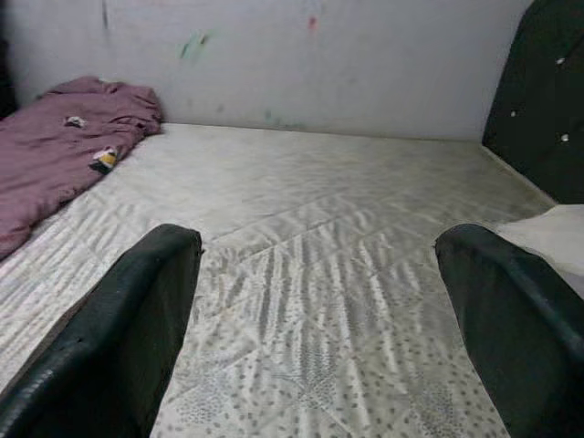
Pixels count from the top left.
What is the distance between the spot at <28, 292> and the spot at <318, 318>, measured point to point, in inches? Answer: The distance is about 19.0in.
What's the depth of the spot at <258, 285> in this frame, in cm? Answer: Its depth is about 65.8cm.
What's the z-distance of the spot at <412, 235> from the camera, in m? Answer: The camera is 0.831m from the spot at <412, 235>.
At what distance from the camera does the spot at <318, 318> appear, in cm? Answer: The camera is 59.7cm from the spot at <318, 318>.
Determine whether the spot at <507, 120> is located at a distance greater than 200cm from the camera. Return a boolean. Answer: false
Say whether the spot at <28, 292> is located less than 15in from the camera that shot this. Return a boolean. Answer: false
